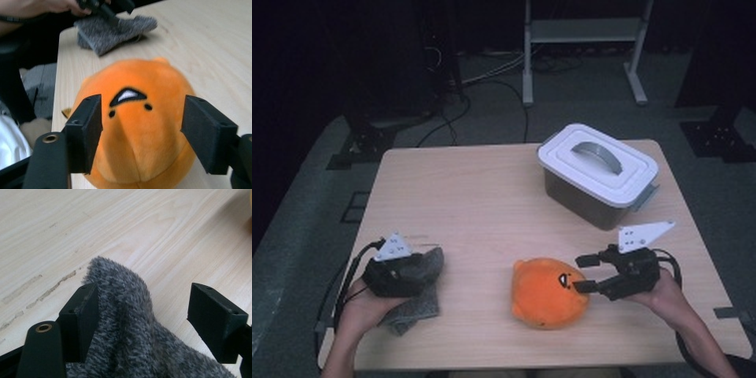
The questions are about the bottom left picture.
Estimate the real-world distance between the point at (128, 282) and the cloth at (127, 319). Answer in centimeters. Just the number. Answer: 2.6
Which one is closer up, the point at (61, 202) or the point at (128, 337)? Answer: point at (128, 337)
please estimate depth for the cloth at (127, 319)
Answer in centimeters. Just the number. Answer: 9.0
Say the depth of the point at (128, 282). Answer in centimeters. Just the number. Answer: 10.7
Tell me how far into the scene the point at (140, 314) sits, measured from the camera. Answer in centimeters. Just the number. Answer: 9.2
depth from camera for the point at (160, 359)
Answer in centimeters. Just the number. Answer: 8.3
From this vantage point, how far off is the point at (230, 292) (centimeters)? Just the number. Answer: 17.5
